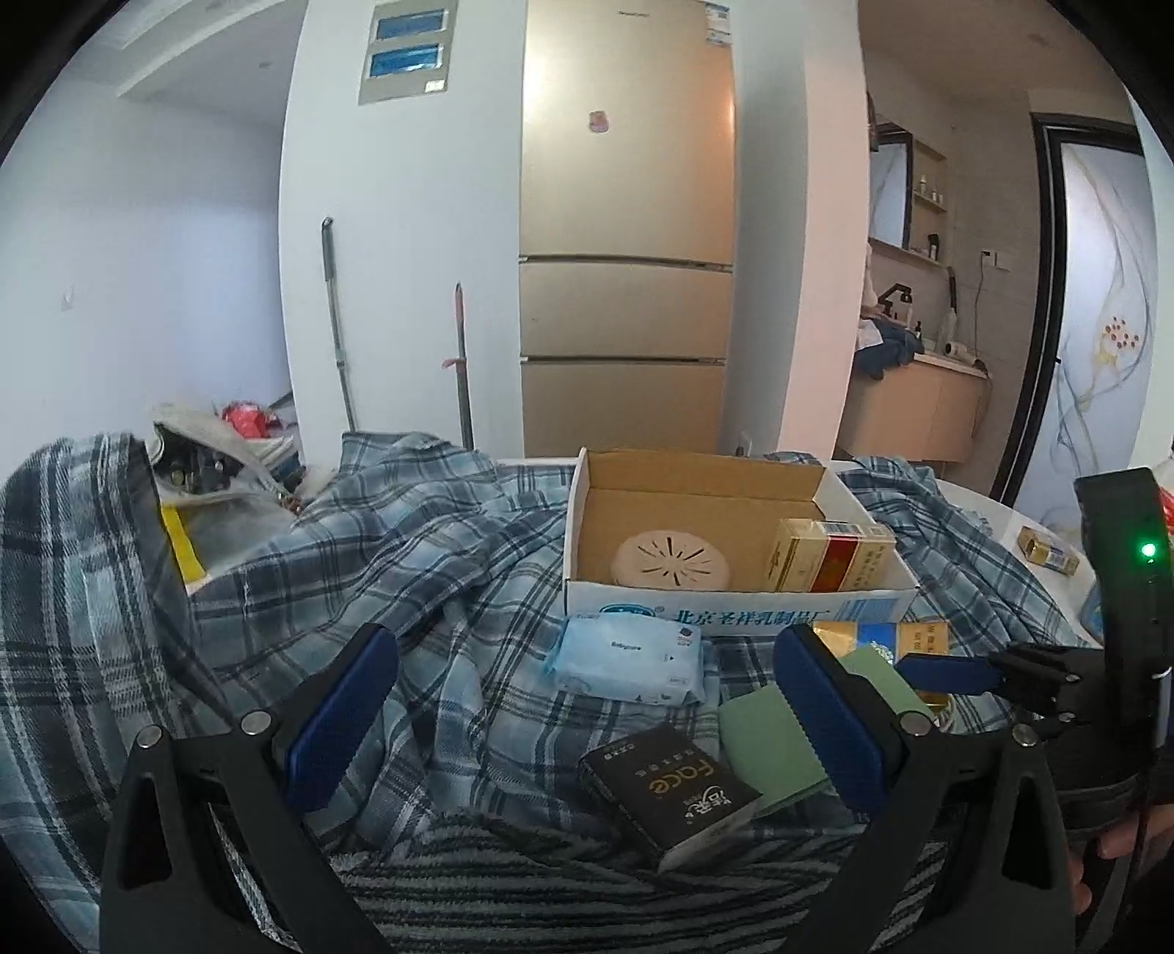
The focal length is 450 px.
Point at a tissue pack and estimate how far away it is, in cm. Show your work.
Position in the image: (628, 657)
Endpoints: (555, 647), (703, 666)
Size in pixels = sqrt((703 - 555)^2 + (666 - 647)^2) = 149 px
Physical size ≈ 7.6 cm
Depth = focal length * physical size / size in pixels = 450 * 7.6 / 149 = 23.0 cm
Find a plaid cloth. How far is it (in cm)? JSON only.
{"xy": [441, 588], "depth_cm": 25.9}
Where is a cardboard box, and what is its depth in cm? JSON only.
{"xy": [734, 610], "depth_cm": 24.7}
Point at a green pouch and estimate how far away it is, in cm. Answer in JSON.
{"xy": [771, 742], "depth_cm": 17.5}
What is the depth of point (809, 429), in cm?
130.7
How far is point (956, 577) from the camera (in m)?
0.286
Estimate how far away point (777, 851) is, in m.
0.126
